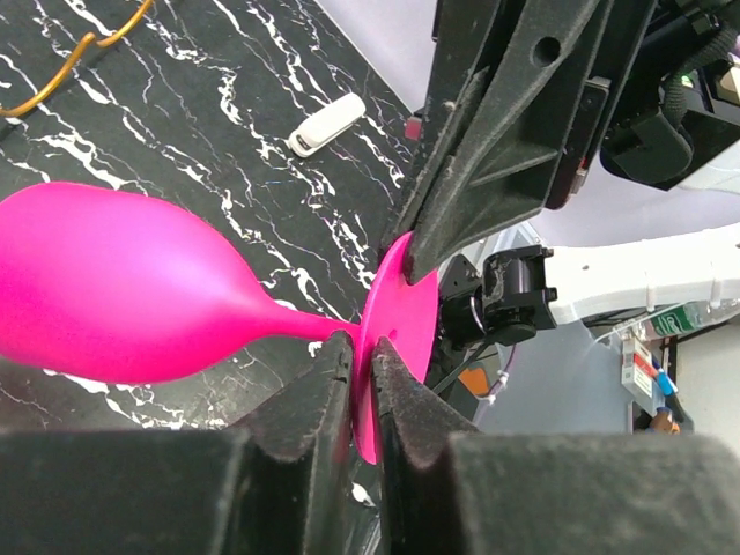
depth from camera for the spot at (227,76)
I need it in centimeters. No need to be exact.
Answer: It's about 52 centimeters away.
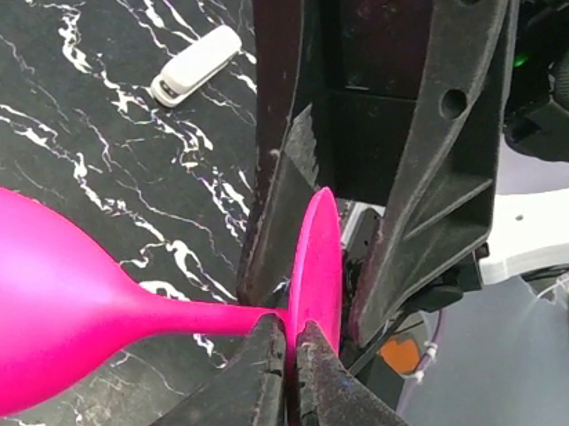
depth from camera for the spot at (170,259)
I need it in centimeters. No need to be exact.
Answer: It's about 48 centimeters away.
